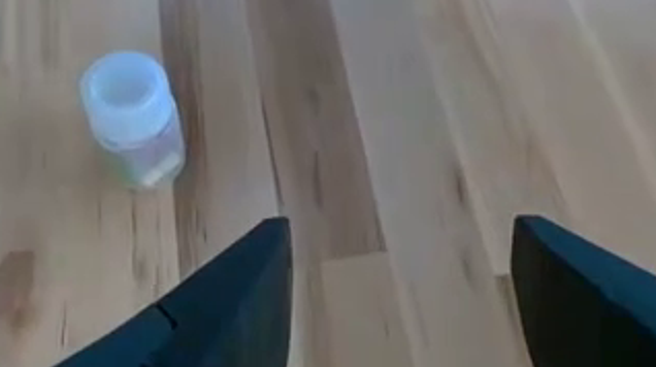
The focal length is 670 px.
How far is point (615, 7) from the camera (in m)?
0.379
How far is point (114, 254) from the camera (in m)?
0.279
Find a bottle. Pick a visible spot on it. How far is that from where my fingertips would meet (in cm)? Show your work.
Where the fingertips would meet: at (412, 243), depth ≈ 10.9 cm
Bottle: at (130, 120), depth ≈ 24.8 cm
Forward = object depth - fingertip depth = 24.8 - 10.9 = 13.9 cm
Right of the fingertips ≈ -9.1 cm
Down from the fingertips ≈ -2.2 cm
Straight-line distance = sqrt(forward^2 + right^2 + down^2) = sqrt(13.9^2 + (-9.1)^2 + (-2.2)^2) = 16.8 cm
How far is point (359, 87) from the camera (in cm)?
33.4
